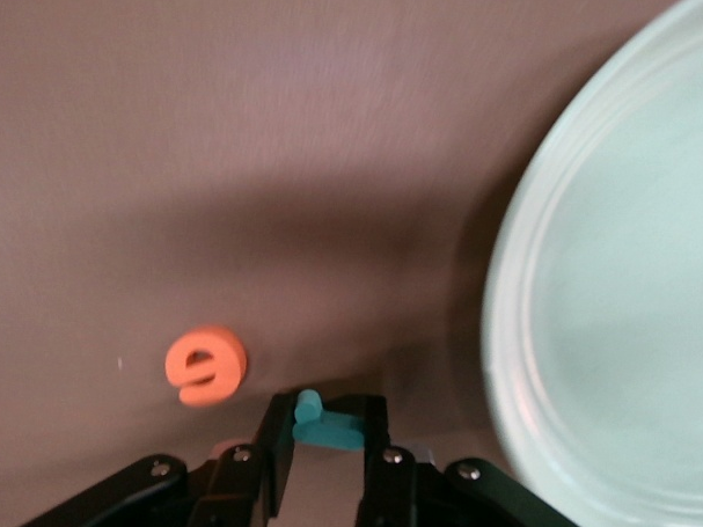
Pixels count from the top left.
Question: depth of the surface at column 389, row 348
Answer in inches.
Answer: The depth is 6.1 inches.

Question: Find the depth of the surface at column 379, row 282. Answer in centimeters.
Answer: 15.1 centimeters.

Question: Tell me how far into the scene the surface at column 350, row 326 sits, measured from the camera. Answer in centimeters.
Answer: 15.4 centimeters or so.

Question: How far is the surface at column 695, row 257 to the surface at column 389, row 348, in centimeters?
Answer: About 10.6 centimeters.

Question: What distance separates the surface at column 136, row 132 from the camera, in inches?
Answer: It's about 5.6 inches away.

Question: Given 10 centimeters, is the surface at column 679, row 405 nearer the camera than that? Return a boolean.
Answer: false

